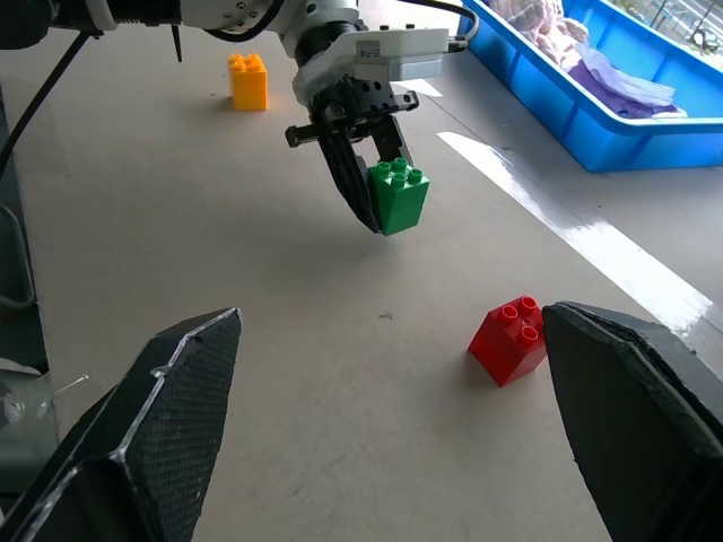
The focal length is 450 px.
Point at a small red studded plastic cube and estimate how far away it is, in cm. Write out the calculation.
Pixel: (508, 343)
Opposite edges: (493, 309), (527, 372)
Size in the image = √((527 - 493)² + (372 - 309)²) = 72 px
Physical size ≈ 4.1 cm
Depth = focal length × physical size / size in the image = 450 × 4.1 / 72 = 25.6 cm
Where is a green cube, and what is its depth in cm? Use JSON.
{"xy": [400, 186], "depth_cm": 28.4}
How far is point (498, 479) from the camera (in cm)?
21.6
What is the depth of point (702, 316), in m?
0.319
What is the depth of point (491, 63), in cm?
55.9
